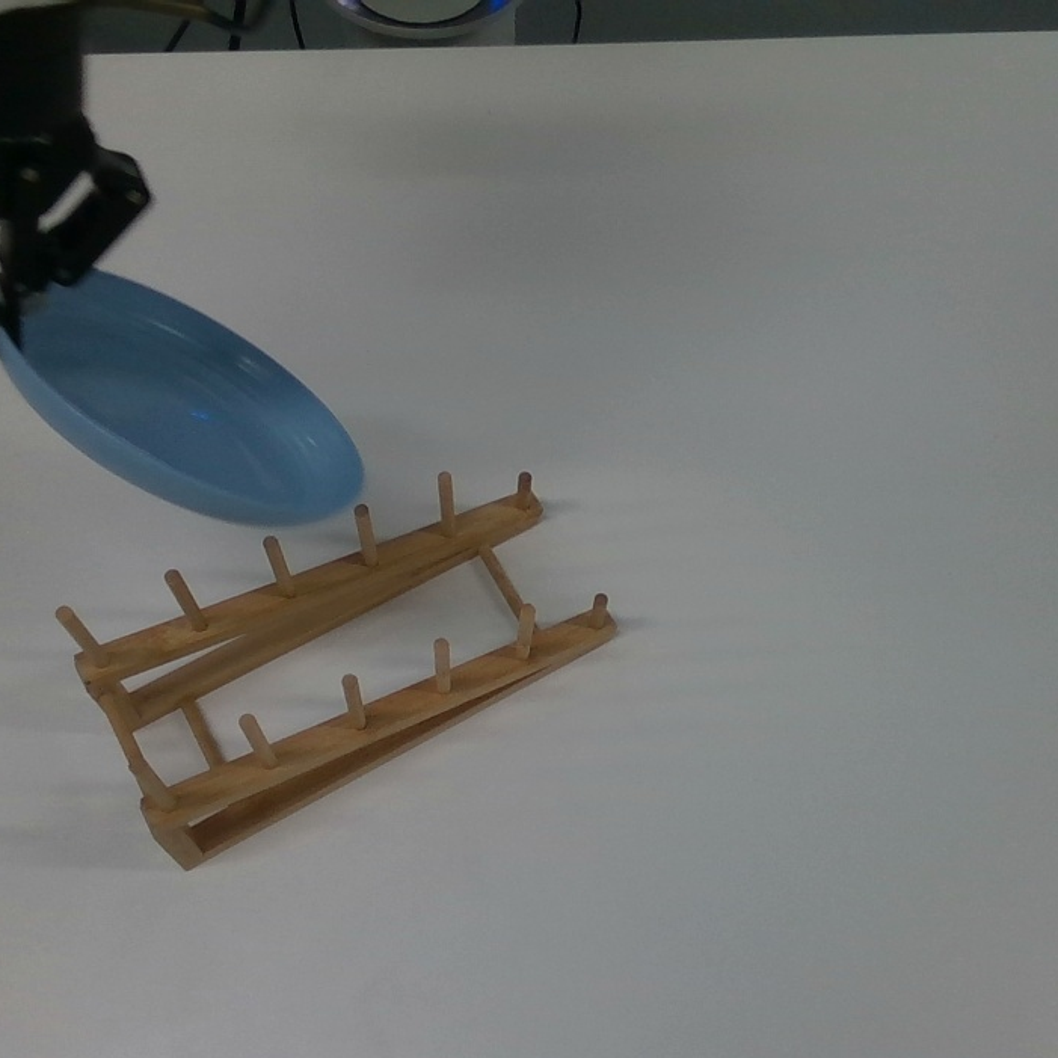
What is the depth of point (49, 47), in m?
0.496
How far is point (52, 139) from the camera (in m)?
0.543
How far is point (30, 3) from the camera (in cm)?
48.7
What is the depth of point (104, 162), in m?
0.566
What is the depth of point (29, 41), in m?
0.488
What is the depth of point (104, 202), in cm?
57.2
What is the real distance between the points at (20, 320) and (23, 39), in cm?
14.6
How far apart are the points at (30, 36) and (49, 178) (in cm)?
7.8
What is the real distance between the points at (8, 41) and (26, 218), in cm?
8.9
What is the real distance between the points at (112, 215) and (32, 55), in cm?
9.3
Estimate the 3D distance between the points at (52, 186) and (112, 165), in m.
0.027
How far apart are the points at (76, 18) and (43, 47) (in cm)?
1.9
